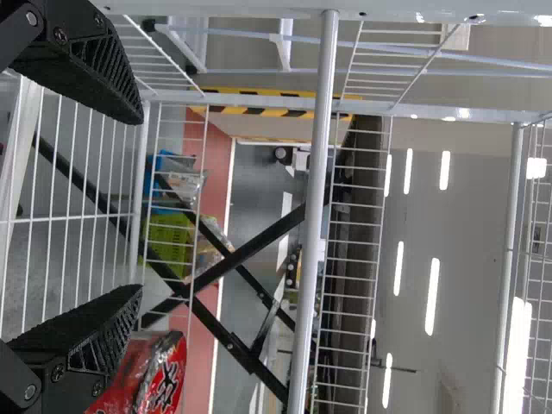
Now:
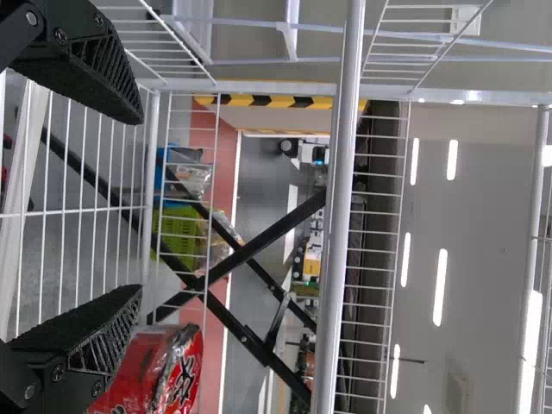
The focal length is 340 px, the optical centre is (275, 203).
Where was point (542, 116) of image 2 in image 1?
[517, 134]
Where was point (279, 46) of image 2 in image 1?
[272, 56]
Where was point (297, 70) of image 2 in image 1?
[291, 80]
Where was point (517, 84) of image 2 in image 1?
[504, 98]
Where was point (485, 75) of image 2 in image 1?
[473, 89]
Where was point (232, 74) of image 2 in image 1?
[226, 83]
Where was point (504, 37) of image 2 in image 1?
[492, 53]
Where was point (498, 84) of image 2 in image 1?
[485, 98]
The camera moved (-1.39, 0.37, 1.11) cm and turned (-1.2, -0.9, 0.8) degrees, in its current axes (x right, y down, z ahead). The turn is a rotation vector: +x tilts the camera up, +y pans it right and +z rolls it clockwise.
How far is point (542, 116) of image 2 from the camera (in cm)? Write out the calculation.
Same point in image 1: (517, 134)
Lens distortion: small
With the camera's turn undone = (517, 134) rotated by (1.2, 0.9, -0.8) degrees = (525, 122)
Parallax in x = 525 - 542 = -17 px
Pixels from centre = 525 - 275 = 250 px
Depth = (focal length * move right - pixels from centre * move ahead) / parallax = (340 * (-1.39) - 250 * 1.11) / (-17) = (-472.6 - 277.5) / (-17) = -750.1 / (-17) = 44.1 cm
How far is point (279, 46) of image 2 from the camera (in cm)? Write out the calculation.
Same point in image 1: (272, 56)
Lens distortion: small
With the camera's turn undone = (272, 56) rotated by (1.2, 0.9, -0.8) degrees = (275, 47)
Parallax in x = 275 - 279 = -4 px, too small to triangulate
Depth ≈ 150.5 cm
